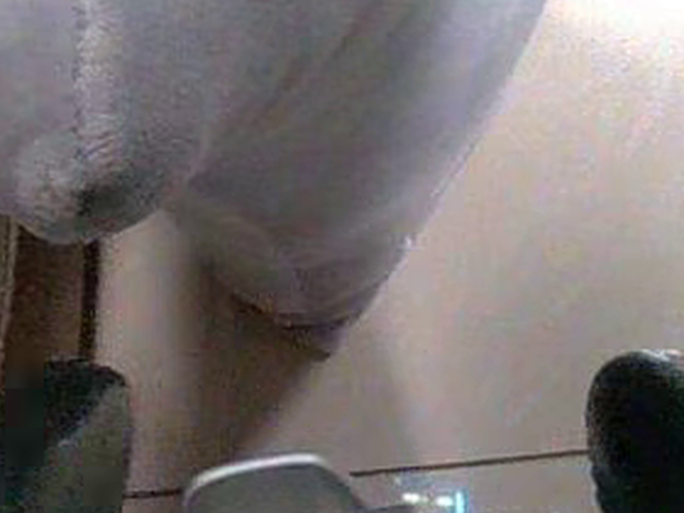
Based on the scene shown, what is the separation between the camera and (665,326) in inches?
17.81

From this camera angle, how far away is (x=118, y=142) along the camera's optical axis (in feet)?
0.30

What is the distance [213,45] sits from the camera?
0.10 metres

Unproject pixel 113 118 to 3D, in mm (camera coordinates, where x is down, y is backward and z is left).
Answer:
(-12, -90, 21)

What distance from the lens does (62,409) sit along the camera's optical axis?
0.09m

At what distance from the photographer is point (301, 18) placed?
10.5 centimetres

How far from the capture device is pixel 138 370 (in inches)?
17.66

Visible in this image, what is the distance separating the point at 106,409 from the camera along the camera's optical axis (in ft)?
0.30

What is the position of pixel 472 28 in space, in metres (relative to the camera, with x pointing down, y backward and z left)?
(-0.035, -0.158, -0.020)

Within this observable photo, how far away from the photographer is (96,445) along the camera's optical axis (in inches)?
3.47

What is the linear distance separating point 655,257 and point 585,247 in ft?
0.11

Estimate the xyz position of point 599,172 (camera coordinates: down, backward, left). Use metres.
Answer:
(-0.037, -0.457, -0.116)

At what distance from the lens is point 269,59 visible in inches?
4.11
